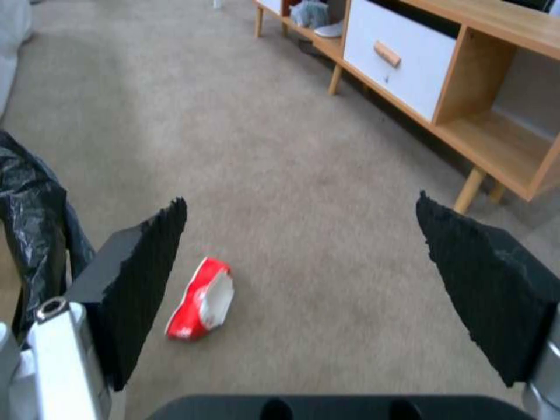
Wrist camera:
Tell which is farther away: the crushed red can located at (201, 297) or the spot at (158, 18).
A) the spot at (158, 18) B) the crushed red can located at (201, 297)
Answer: A)
Tell which is farther away: the spot at (50, 213) or the spot at (365, 110).
A) the spot at (365, 110) B) the spot at (50, 213)
Answer: A)
Tell which is farther away: the spot at (80, 329) or the spot at (214, 57).
A) the spot at (80, 329) B) the spot at (214, 57)
Answer: B)
Tell which is farther away: the spot at (212, 378) or the spot at (340, 299).
A) the spot at (212, 378) B) the spot at (340, 299)
Answer: B)
